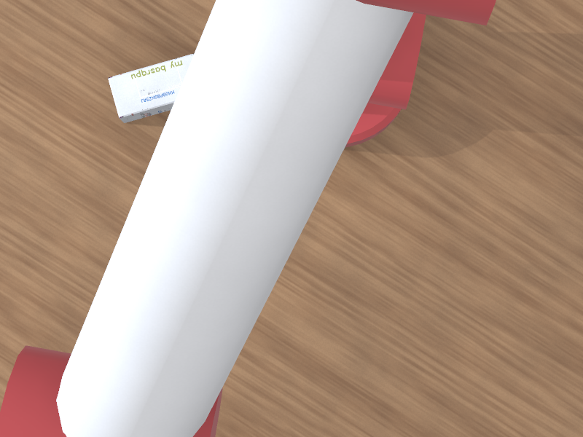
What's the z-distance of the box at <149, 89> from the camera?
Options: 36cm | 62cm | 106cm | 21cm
106cm
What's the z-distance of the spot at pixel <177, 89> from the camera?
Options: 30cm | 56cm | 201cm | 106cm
106cm
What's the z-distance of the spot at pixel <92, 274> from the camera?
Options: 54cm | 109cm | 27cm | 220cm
109cm
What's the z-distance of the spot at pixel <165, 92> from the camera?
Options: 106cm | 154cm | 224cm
106cm
